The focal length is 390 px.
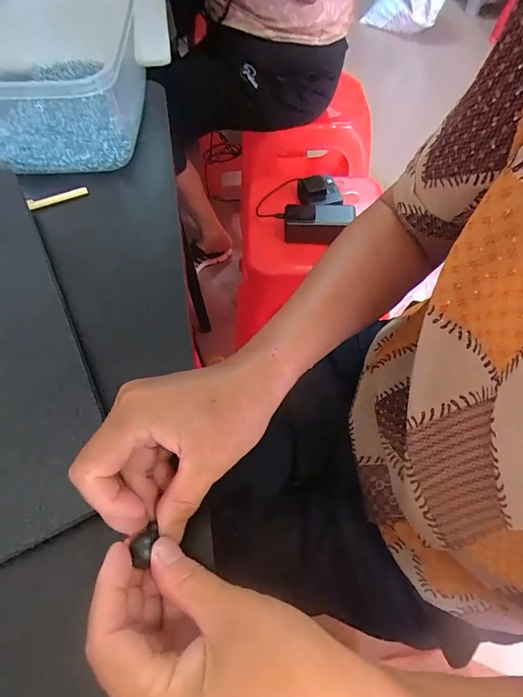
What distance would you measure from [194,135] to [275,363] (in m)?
1.008

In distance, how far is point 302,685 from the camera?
0.524ft

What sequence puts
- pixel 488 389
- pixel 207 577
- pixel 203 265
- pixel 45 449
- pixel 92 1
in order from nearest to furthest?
pixel 207 577 < pixel 488 389 < pixel 45 449 < pixel 92 1 < pixel 203 265

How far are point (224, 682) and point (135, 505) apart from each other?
9.2 cm

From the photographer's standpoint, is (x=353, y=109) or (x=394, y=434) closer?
(x=394, y=434)

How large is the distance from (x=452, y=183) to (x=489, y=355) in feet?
0.384

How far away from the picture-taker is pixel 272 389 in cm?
24.1

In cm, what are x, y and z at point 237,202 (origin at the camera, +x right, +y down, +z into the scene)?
(-8.4, -56.0, 154.4)

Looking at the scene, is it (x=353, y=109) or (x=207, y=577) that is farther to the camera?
(x=353, y=109)

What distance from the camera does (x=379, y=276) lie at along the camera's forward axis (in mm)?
326

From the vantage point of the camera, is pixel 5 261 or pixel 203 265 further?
pixel 203 265

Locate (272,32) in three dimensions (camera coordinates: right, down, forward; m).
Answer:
(0.028, -0.631, 0.807)

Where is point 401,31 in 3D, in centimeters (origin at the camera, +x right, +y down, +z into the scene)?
(81.1, -180.1, 223.5)

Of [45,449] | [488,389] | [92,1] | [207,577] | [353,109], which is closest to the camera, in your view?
[207,577]

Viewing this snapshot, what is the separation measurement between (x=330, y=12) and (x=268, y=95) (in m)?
0.199

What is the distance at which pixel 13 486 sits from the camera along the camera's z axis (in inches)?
10.18

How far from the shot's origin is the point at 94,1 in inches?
20.66

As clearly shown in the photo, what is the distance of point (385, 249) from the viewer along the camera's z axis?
326 millimetres

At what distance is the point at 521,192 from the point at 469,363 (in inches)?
4.25

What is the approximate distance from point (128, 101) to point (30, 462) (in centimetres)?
38.6

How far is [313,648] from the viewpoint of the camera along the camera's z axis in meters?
0.170

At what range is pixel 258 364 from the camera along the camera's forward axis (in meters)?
0.239

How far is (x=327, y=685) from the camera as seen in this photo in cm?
16.0
